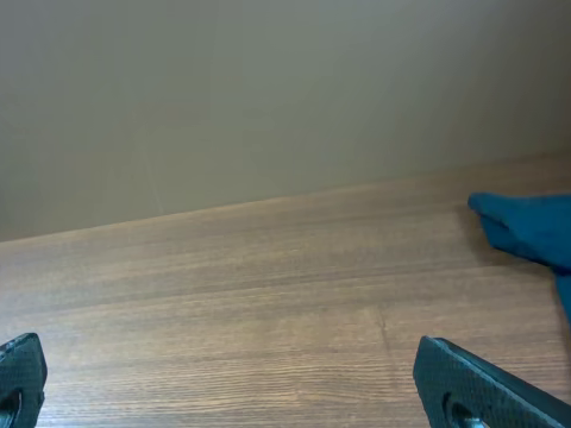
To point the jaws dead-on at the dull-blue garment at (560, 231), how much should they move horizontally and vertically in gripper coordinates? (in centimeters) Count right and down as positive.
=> [28.4, 8.4]
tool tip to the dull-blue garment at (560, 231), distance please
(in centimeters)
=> 37.6
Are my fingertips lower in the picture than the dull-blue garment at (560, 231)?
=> yes
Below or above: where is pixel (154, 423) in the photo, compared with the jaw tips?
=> below
